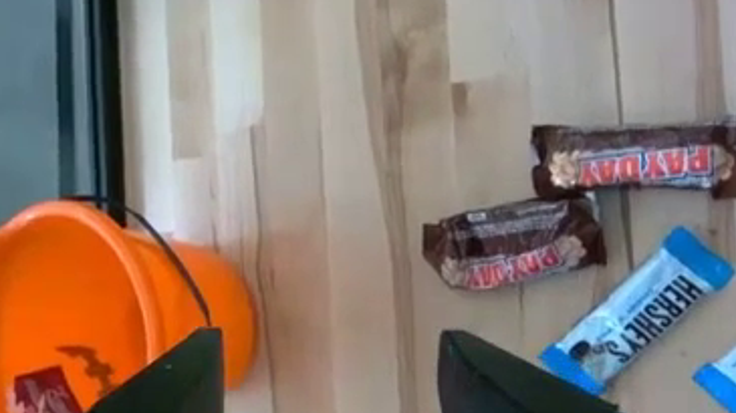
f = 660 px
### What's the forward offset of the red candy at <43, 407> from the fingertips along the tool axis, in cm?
About 26.9cm.

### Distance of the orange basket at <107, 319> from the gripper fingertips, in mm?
400mm, roughly.

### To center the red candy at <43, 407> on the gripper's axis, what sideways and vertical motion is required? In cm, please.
Move 16.3cm left and 19.2cm down.

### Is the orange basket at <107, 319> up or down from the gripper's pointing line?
You'd move down.

